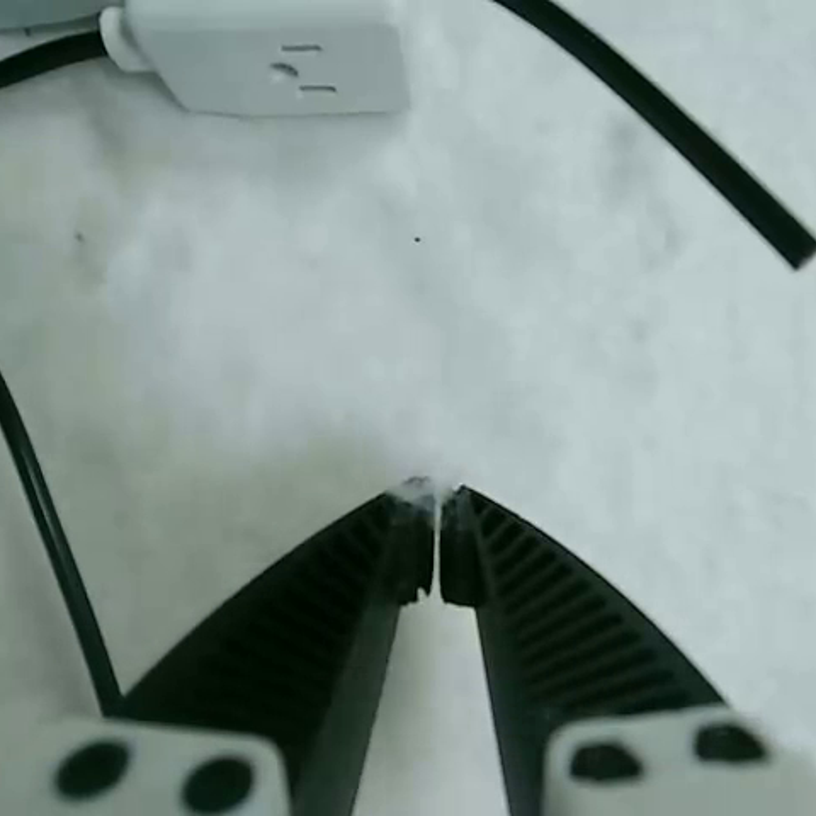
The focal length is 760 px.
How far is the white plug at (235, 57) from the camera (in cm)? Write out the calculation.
True size: about 5.4 cm
Opposite edges: (111, 57), (402, 57)
Size in the image = 402 - 111 = 291 px
Depth = focal length * true size / size in the image = 760 * 5.4 / 291 = 14.1 cm
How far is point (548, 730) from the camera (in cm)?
8.1
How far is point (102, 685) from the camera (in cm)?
13.3
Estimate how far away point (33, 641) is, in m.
0.14
